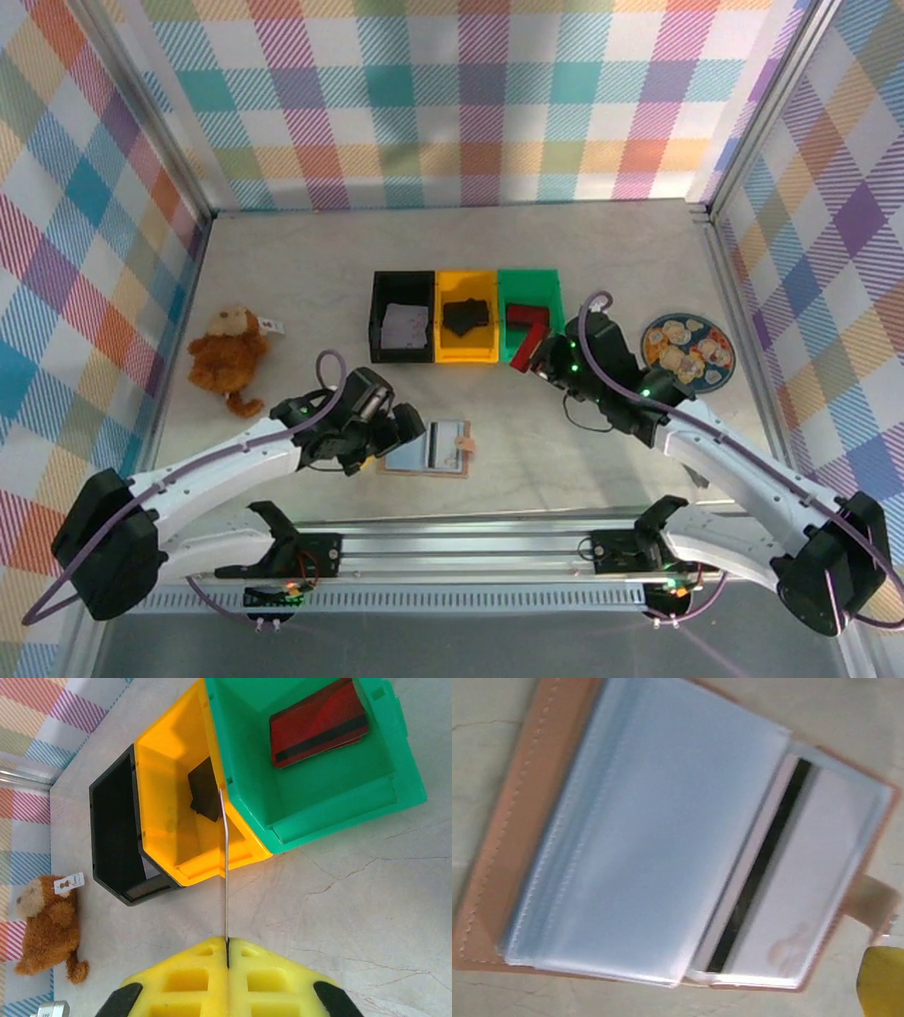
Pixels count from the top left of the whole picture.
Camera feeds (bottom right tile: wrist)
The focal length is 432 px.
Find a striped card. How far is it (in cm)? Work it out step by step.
Position in the image: (763, 863)
Edges: (745, 985), (845, 763)
Apparent span = √((845 − 745)² + (985 − 763)²) = 243 px
Physical span ≈ 9.5 cm
Depth = focal length × physical span / apparent span = 432 × 9.5 / 243 = 16.9 cm
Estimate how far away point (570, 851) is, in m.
0.123
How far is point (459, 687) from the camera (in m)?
0.107
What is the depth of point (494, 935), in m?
0.130
